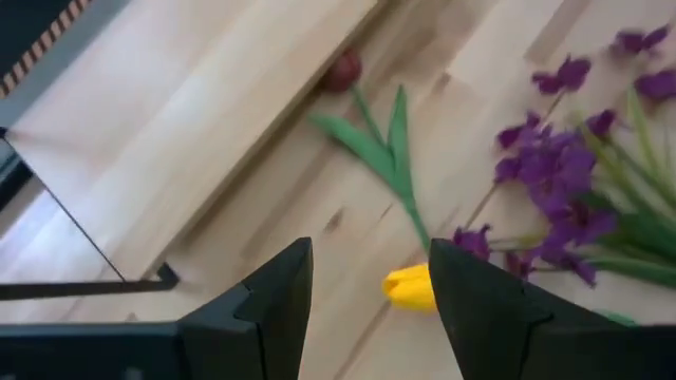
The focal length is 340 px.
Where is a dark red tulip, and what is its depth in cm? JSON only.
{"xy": [342, 72], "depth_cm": 28.5}
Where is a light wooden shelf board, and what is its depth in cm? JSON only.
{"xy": [181, 137], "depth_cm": 26.9}
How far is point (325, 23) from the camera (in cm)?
26.7
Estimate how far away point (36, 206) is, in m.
0.33
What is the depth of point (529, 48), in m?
0.28
